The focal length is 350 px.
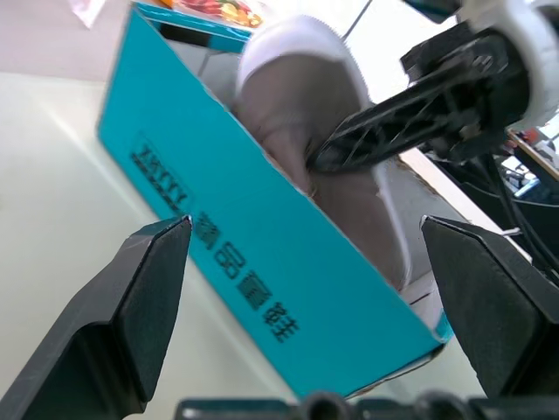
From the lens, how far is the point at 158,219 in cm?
21.1

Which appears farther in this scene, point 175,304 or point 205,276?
point 205,276

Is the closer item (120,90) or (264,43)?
(264,43)

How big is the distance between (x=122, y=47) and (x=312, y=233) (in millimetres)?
150

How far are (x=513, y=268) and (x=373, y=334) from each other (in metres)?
0.09

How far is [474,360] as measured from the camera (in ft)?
0.26

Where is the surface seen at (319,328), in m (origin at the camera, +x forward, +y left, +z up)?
(0.160, -0.019, -0.055)

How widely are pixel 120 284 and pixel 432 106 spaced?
146mm

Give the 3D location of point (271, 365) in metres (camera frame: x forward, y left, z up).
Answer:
(0.185, 0.004, -0.084)

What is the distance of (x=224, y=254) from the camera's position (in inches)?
7.24

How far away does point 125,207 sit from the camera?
0.671 feet

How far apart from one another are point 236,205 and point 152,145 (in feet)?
0.22

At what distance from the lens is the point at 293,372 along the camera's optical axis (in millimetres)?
177

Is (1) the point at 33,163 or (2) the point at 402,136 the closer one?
(2) the point at 402,136

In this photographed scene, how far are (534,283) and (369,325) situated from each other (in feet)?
0.28

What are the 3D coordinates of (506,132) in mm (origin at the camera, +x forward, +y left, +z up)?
(153, -102, 35)

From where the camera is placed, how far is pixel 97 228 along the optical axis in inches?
7.28

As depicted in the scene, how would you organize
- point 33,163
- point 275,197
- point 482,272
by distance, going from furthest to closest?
point 33,163, point 275,197, point 482,272

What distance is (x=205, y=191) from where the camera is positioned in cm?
17.9

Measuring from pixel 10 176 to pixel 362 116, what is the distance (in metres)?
0.18

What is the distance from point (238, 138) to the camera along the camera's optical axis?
0.16 m

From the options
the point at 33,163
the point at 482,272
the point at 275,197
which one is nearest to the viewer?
the point at 482,272

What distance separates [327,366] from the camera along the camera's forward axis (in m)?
0.16
